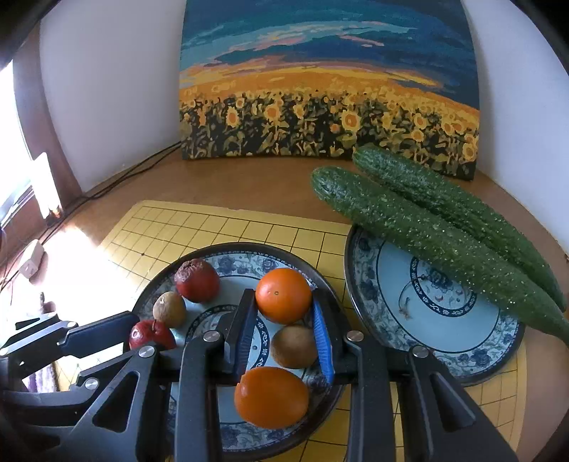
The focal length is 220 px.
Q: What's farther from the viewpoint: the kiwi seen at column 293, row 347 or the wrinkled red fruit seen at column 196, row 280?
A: The wrinkled red fruit.
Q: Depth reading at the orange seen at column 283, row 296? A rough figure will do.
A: ~104 mm.
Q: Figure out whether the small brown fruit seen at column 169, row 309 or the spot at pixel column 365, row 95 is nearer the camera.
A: The small brown fruit seen at column 169, row 309.
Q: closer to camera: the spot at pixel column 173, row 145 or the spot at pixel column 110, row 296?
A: The spot at pixel column 110, row 296.
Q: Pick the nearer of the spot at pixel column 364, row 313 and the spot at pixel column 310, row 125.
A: The spot at pixel column 364, row 313.
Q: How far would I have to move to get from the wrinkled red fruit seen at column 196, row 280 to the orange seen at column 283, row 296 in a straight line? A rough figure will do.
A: ~59 mm.
